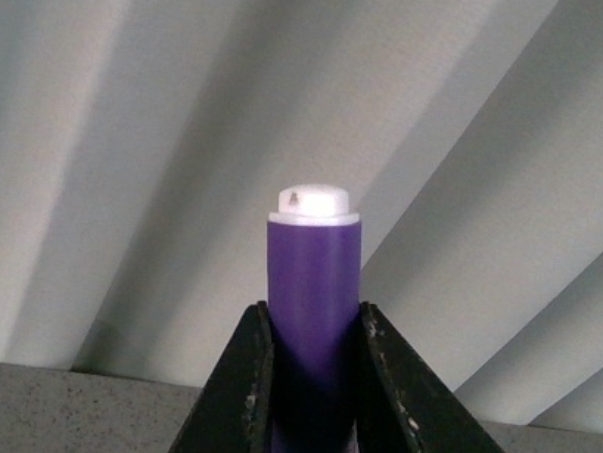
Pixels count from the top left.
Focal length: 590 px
I'd like the distance from the camera to the spot at (186, 256). No need to be exact.

393 millimeters

I'd like the distance from the camera to the spot at (86, 385). No need to be exact.

383 millimeters

I'd like the distance from the camera to the spot at (72, 45). No need to be exact.

253 millimeters

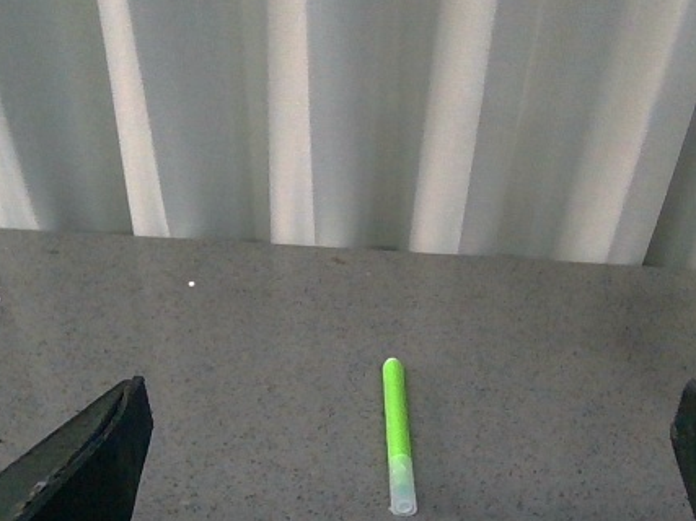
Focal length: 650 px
I'd like the distance from the camera to the spot at (682, 160). No need to be exact.

640 millimeters

I'd like the distance from the camera to the spot at (370, 259). No need to be exact.

659 millimeters

I'd like the distance from the camera to the spot at (12, 178). No need to be exact.

647 millimeters

